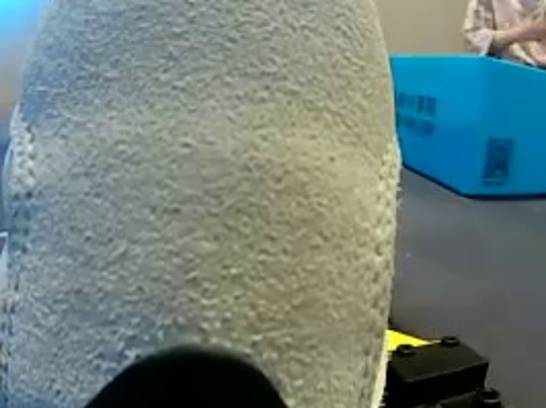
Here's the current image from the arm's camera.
Measured from the camera, the point at (477, 103) is 15.7 inches away.
From the point at (405, 78) to the point at (512, 95) it is 6.5 inches.
Of the point at (512, 95) and the point at (405, 78), the one sitting further away is the point at (405, 78).
In this image, the depth of the point at (522, 208) is roughly 15.4 inches.
For the point at (522, 195) versus the point at (111, 58), closer to the camera is the point at (111, 58).
The straight-line distance between the point at (477, 103) and the point at (105, 177) is 16.8 inches.
The point at (105, 177) sits 2.1 inches from the camera.
